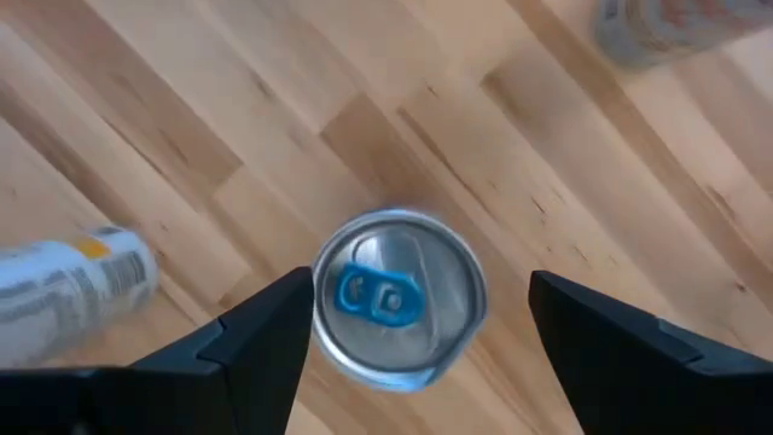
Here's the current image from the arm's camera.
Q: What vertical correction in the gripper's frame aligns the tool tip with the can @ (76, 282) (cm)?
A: 4.0cm down.
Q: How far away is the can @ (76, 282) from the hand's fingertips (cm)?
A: 18.4cm.
